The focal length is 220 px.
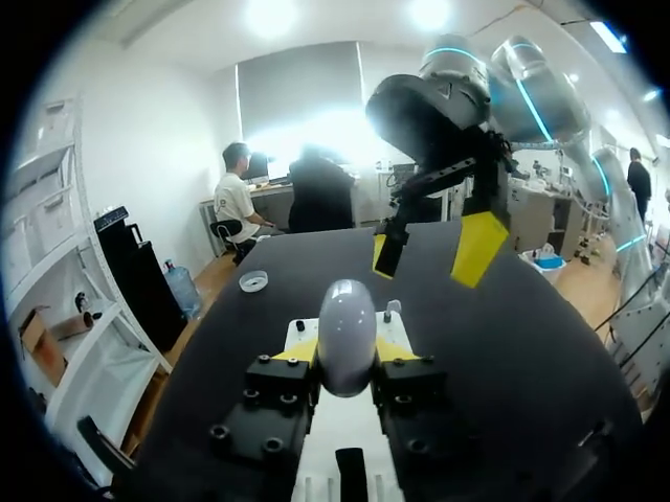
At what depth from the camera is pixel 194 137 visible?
1.743 m

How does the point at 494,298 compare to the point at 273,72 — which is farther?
the point at 273,72

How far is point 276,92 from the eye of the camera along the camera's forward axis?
6.711 ft

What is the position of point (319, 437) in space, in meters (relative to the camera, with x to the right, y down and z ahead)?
(-0.023, 0.170, 0.153)

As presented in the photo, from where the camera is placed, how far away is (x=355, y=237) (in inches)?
23.05

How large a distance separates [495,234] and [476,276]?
0.026m

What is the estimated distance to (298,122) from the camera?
2.251 metres

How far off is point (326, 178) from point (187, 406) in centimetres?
167.6

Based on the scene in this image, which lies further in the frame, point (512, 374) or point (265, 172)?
point (265, 172)

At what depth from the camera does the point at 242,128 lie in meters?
2.238

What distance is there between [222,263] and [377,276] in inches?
89.21

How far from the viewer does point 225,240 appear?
1.555 m

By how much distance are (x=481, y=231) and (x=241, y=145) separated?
5.885 feet

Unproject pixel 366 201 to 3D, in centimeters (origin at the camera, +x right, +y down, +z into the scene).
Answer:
(27.1, -67.4, 265.4)

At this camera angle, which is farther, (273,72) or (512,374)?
(273,72)

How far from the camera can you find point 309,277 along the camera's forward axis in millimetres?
428

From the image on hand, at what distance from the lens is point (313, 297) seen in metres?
0.368
